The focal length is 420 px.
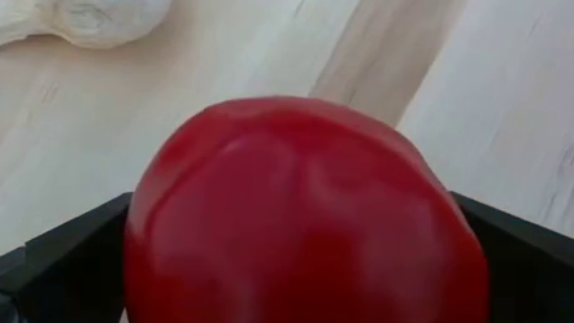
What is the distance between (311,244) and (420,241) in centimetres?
1.8

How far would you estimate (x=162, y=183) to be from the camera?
0.075 m

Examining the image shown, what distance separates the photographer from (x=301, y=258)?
0.228ft

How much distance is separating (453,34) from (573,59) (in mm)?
36

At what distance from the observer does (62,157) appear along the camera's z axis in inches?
4.66

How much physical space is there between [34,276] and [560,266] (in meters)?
0.083

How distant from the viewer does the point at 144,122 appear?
122 mm

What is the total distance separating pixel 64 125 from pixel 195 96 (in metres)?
0.040

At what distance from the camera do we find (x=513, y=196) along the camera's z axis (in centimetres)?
12.4

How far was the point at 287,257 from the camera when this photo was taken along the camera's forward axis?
0.227 ft

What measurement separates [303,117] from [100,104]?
75mm

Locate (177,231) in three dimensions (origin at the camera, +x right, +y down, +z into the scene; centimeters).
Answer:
(-1.9, 1.2, 7.1)

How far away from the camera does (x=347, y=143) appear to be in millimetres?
74

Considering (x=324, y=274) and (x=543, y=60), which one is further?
(x=543, y=60)

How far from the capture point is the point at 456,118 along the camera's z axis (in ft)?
0.415

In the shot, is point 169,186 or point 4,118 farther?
point 4,118

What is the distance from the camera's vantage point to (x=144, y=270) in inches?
2.88

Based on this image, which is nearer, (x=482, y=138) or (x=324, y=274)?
(x=324, y=274)

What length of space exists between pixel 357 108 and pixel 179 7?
0.063 m

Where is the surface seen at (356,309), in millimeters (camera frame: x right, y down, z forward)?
(11, 24, 70)

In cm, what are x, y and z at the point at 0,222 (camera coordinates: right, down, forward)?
(-8.2, 1.8, 11.4)
